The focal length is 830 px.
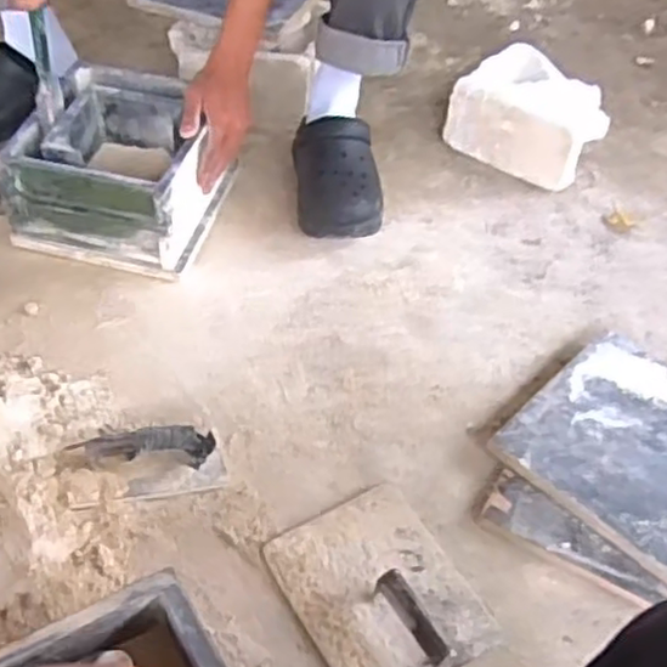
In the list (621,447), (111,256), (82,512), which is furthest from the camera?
(111,256)

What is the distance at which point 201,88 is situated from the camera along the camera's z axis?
1.069 m

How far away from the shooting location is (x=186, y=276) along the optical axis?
41.68 inches

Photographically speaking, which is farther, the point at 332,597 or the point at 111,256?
the point at 111,256

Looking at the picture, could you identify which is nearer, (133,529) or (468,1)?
(133,529)

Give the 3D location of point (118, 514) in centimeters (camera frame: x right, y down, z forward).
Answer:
(-22.9, 19.1, 84.5)

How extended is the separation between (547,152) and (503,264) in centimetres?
17.9

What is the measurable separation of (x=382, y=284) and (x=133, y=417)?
366 millimetres

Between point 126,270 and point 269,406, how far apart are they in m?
0.264

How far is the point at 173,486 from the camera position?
34.47 inches

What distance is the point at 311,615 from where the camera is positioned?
0.795 meters

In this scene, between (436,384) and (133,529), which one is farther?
(436,384)

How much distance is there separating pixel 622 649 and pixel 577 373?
24.76 inches

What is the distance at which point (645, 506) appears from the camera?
888 millimetres

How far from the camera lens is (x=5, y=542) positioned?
792 mm

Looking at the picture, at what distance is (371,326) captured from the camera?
1049mm

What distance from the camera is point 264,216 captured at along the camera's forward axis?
3.766 ft

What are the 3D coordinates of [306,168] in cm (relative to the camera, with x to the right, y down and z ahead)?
(-4.0, -21.3, 114.3)

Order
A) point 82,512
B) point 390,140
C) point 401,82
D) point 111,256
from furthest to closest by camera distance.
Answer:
point 401,82, point 390,140, point 111,256, point 82,512

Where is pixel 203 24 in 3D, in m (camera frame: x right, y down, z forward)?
(-0.189, -0.429, 1.237)

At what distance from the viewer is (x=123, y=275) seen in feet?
3.442

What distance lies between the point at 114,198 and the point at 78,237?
0.109 m

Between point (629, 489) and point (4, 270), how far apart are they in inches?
31.24
